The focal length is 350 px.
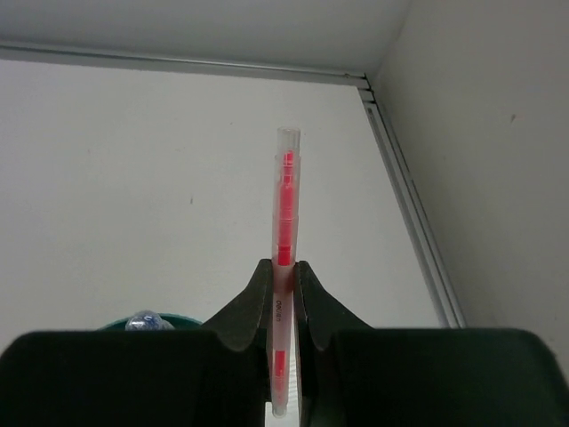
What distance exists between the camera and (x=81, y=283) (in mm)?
336

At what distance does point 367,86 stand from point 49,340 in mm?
648

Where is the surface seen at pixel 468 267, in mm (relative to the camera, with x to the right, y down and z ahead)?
(226, 63, 442)

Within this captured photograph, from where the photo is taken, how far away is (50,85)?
439 mm

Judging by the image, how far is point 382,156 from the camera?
524mm

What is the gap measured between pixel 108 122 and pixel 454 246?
0.475 metres

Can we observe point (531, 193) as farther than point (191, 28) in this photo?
No

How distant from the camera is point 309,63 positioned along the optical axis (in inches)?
23.81

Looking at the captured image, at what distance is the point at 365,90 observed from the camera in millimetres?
606

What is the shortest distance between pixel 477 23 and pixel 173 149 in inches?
15.69

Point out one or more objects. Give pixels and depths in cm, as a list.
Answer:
- thin translucent pink plastic pen (284, 197): 12.4 cm

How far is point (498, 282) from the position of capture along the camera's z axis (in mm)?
402

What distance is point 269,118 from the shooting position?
19.69 inches

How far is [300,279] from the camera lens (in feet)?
0.389

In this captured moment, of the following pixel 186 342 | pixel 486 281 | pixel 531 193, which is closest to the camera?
pixel 186 342

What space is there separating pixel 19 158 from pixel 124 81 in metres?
0.167

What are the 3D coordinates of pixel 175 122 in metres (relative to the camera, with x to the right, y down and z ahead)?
(-0.152, -0.125, 0.458)

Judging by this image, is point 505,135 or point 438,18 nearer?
point 505,135
